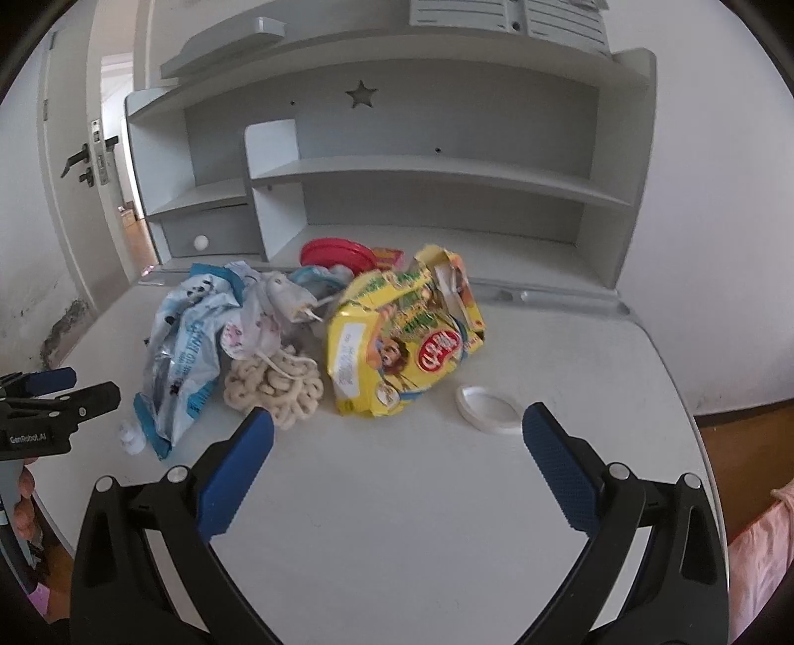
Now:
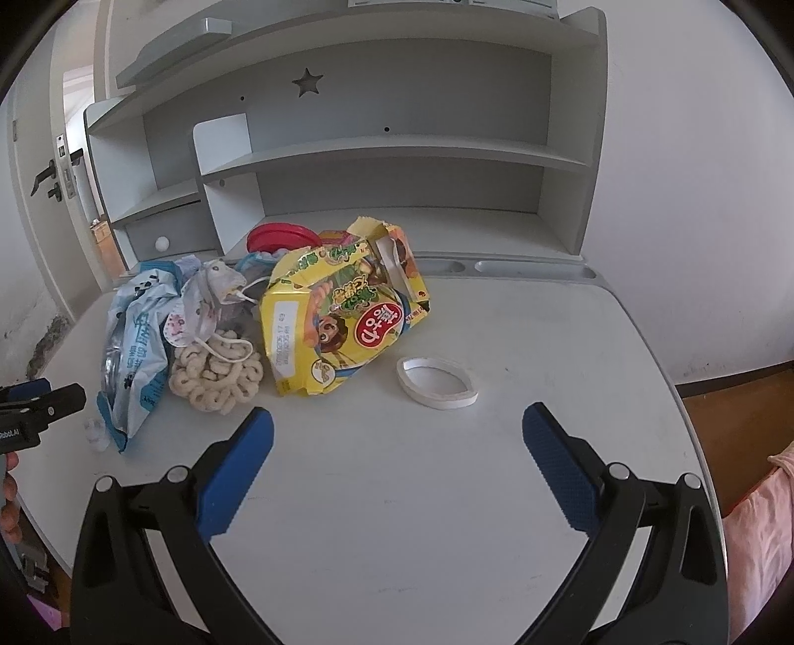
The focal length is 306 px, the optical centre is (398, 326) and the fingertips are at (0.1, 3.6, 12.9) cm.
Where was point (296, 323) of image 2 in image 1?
[360, 344]
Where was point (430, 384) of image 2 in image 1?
[487, 411]
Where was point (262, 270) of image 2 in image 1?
[323, 286]
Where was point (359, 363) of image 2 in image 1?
[420, 387]
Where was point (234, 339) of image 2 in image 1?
[297, 356]
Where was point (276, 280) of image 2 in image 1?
[346, 301]
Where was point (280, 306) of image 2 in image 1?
[348, 328]
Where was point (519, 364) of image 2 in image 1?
[563, 396]
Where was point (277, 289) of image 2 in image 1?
[347, 310]
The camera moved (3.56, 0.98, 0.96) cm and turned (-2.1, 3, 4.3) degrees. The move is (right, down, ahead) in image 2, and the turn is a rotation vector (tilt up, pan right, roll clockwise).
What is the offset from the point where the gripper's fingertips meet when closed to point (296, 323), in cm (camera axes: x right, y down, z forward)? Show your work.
Same point in image 1: (360, 344)
Lens distortion: too large to triangulate
Depth ~ 21.4 cm
Right of the camera ~ -7.5 cm
Down from the camera ~ -0.2 cm
Offset = (right, down, depth) - fingertips = (-7.5, -0.2, 21.4) - (0.1, 3.6, 12.9) = (-7.6, -3.8, 8.5) cm
Would closing now pinch that exact spot? no
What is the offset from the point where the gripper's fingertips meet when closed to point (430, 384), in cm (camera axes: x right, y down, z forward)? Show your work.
Same point in image 1: (487, 411)
Lens distortion: too large to triangulate
Depth ~ 20.8 cm
Right of the camera = (x - centre x) * depth / focal length = (430 - 398) * 20.8 / 306 = 2.2 cm
Down from the camera = (y - centre y) * depth / focal length = (384 - 326) * 20.8 / 306 = 3.9 cm
Offset = (right, down, depth) - fingertips = (2.2, 3.9, 20.8) - (0.1, 3.6, 12.9) = (2.1, 0.3, 7.9) cm
Would closing now pinch that exact spot? no
